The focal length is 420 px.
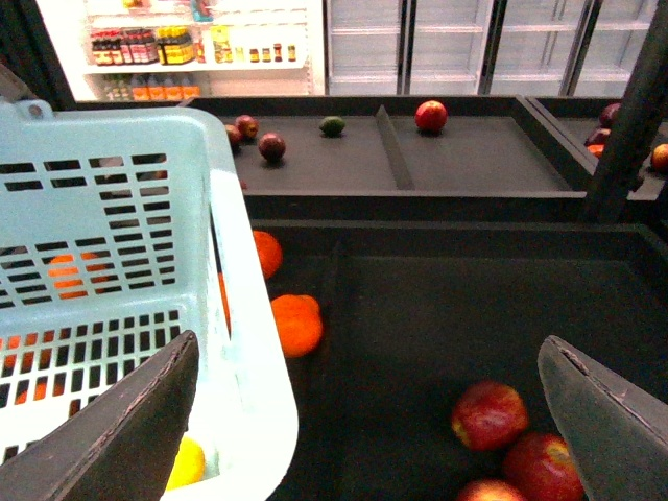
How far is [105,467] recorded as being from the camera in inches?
2.60

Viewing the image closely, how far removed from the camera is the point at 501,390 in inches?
18.84

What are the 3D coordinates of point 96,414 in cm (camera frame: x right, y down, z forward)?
(-4.1, 2.7, 7.0)

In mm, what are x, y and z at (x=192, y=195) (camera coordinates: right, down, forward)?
(-120, -50, 350)

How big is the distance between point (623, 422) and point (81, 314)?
0.433 meters

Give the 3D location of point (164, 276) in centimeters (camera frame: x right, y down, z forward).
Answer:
(-16.5, 2.0, 40.2)

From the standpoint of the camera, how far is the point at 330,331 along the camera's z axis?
1.788ft

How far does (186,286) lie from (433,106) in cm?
88.8

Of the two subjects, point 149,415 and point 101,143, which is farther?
point 101,143

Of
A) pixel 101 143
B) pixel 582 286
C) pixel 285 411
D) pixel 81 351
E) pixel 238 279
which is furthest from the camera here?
pixel 582 286

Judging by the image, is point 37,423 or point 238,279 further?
point 37,423

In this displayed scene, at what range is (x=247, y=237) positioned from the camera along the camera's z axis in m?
0.243

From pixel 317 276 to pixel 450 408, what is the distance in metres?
0.302

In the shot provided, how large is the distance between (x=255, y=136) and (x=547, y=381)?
1.068 m

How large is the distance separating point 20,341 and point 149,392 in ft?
1.279

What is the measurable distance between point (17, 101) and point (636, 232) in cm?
91.5

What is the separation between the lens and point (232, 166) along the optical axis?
285 mm

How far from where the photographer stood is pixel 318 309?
21.50 inches

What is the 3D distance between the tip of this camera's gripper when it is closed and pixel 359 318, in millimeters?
556

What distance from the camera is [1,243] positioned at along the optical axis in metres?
0.332

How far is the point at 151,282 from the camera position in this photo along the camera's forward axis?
40.9 centimetres

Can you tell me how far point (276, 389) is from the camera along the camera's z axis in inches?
7.03

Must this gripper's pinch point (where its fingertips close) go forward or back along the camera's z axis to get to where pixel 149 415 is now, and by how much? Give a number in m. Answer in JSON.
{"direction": "back", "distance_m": 0.023}

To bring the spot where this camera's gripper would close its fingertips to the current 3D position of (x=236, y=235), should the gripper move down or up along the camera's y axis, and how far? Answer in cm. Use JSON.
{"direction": "up", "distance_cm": 3.4}

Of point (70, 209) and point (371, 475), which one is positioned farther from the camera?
point (371, 475)

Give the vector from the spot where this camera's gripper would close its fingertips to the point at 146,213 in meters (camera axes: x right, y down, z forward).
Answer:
(-0.166, -0.058, 0.249)

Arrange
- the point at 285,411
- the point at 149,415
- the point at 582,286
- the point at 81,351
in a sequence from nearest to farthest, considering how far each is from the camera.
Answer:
the point at 149,415, the point at 285,411, the point at 81,351, the point at 582,286
